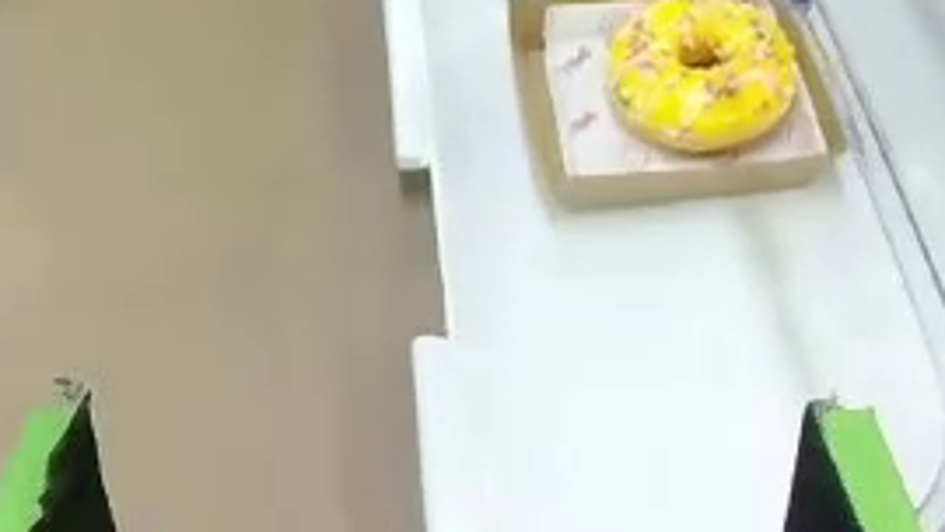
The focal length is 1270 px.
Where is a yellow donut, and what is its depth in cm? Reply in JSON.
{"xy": [705, 75], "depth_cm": 59.6}
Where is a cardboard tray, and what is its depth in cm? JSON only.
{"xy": [803, 145], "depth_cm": 58.4}
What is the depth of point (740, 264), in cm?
55.2
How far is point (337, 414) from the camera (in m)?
0.523
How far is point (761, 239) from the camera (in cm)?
56.2
